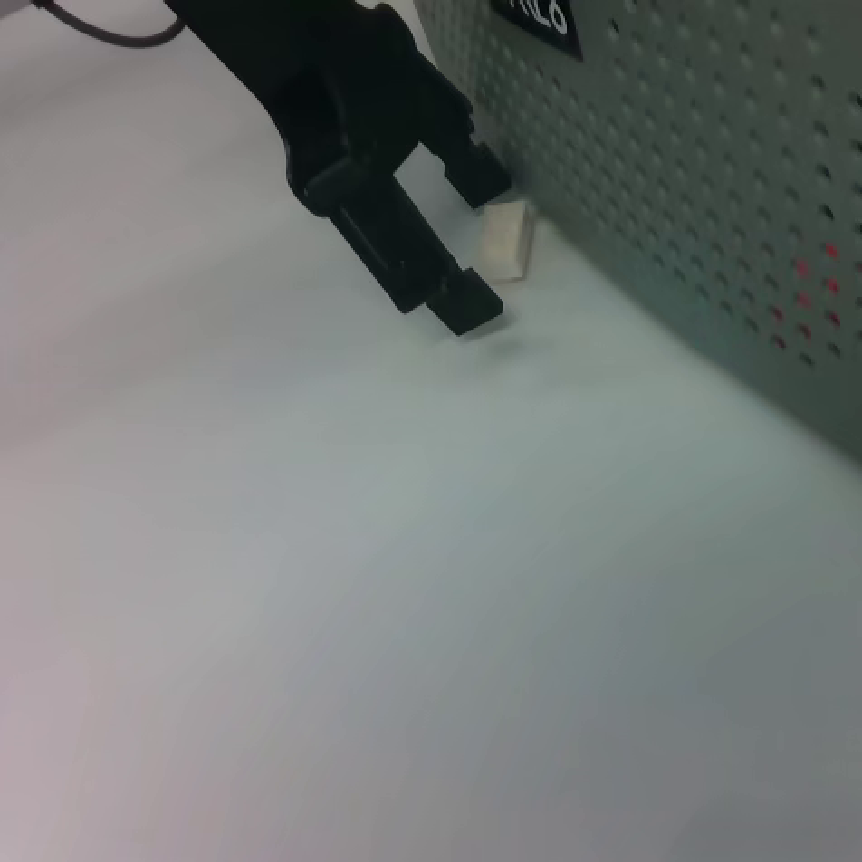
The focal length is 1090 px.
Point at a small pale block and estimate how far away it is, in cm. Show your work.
Location: (509, 239)
Endpoints: (480, 240), (533, 240)
Span in the image = 533 - 480 = 53 px
Actual span ≈ 1.9 cm
Depth = focal length * actual span / span in the image = 1090 * 1.9 / 53 = 39.1 cm
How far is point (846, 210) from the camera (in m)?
0.228
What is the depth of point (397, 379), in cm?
36.9
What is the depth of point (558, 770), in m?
0.266
